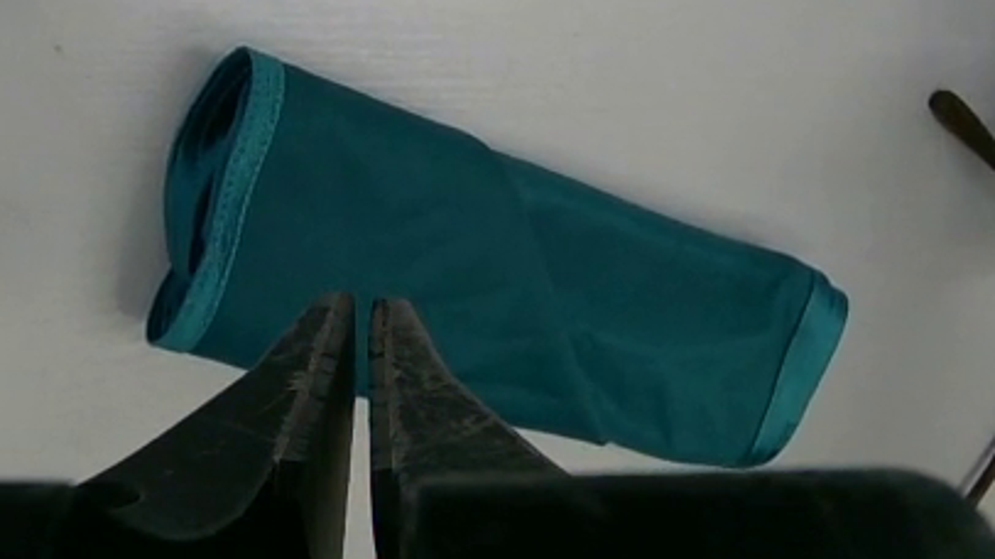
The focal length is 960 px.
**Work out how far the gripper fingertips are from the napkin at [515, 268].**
~14.8 centimetres

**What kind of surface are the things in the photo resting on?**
They are resting on a plain, whitish flat surface.

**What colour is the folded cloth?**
The folded cloth is teal, a dark blue-green.

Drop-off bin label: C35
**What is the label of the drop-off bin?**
The drop-off bin is labelled C35.

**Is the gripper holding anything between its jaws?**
No, the gripper's jaws do not appear to be holding anything.

